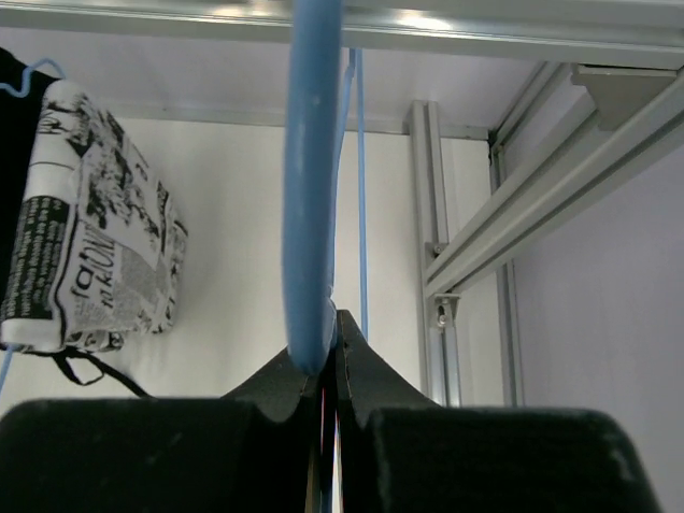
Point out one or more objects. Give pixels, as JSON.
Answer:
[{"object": "thick blue bar", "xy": [314, 191]}]

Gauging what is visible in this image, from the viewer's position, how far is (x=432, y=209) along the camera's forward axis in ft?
2.03

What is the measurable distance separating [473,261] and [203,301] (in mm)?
378

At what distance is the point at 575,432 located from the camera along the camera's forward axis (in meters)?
0.03

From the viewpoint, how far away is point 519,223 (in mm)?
303

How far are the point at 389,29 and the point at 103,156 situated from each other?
338 millimetres

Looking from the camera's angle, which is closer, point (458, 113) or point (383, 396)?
point (383, 396)

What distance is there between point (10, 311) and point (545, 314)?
0.56m

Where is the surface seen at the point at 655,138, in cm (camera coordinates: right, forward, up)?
(15.2, 20.3, 5.7)

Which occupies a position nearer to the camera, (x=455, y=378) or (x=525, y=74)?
(x=455, y=378)

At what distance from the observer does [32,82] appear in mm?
392

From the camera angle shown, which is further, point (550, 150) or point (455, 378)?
point (455, 378)

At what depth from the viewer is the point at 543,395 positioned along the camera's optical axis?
541 millimetres

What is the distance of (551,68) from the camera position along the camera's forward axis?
1.832 feet

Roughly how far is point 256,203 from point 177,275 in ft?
0.52

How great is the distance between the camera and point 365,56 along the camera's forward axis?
57.7 cm

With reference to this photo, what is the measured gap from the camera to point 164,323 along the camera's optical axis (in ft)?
1.75

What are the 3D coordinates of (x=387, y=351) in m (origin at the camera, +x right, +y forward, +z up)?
(0.063, 0.586, -0.132)
